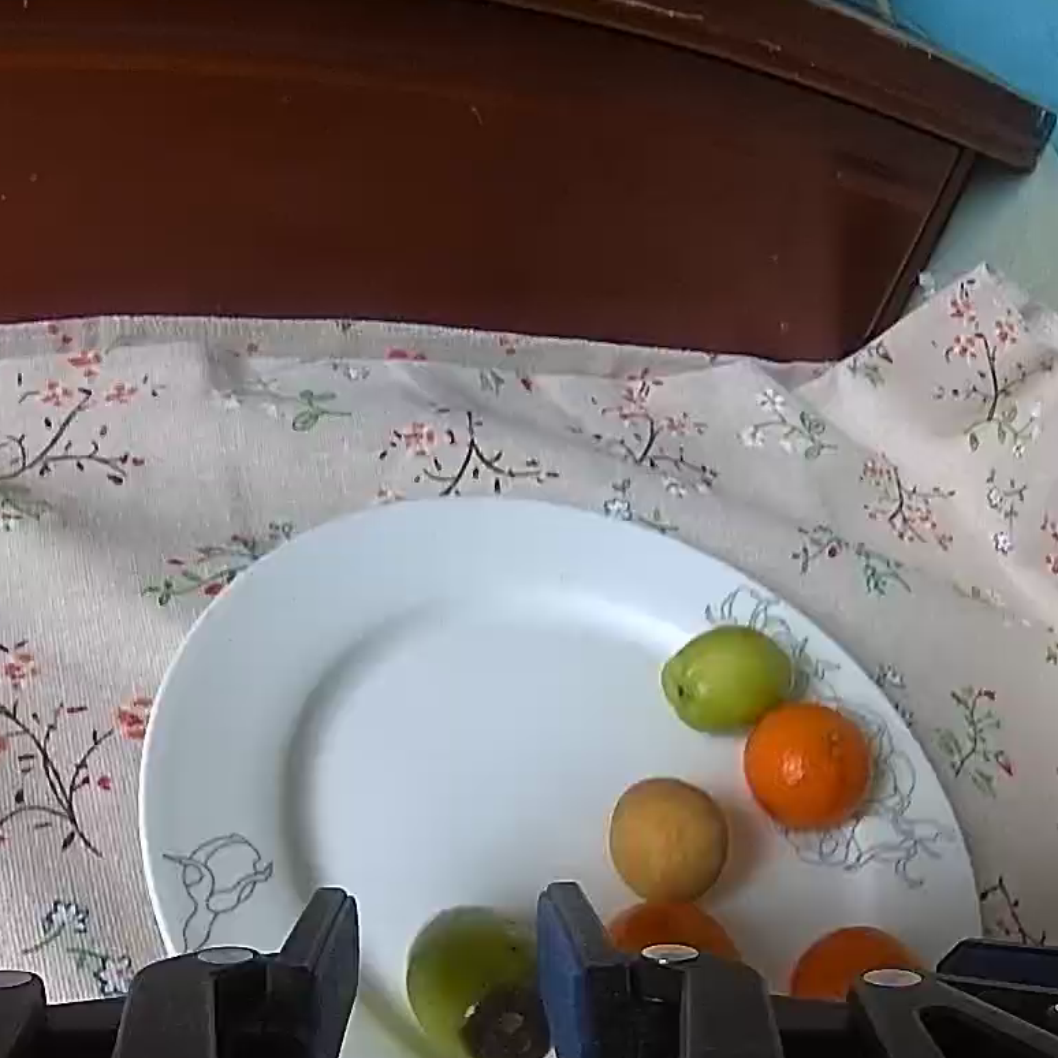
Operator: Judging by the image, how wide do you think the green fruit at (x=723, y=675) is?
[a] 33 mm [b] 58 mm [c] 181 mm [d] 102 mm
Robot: a
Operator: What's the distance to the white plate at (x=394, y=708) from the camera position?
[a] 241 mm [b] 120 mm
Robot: a
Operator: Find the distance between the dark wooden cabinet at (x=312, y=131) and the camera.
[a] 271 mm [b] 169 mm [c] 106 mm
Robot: a
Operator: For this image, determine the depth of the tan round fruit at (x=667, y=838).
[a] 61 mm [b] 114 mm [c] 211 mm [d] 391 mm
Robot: c
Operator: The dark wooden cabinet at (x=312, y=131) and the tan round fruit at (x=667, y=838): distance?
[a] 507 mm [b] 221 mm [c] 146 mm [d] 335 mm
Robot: b
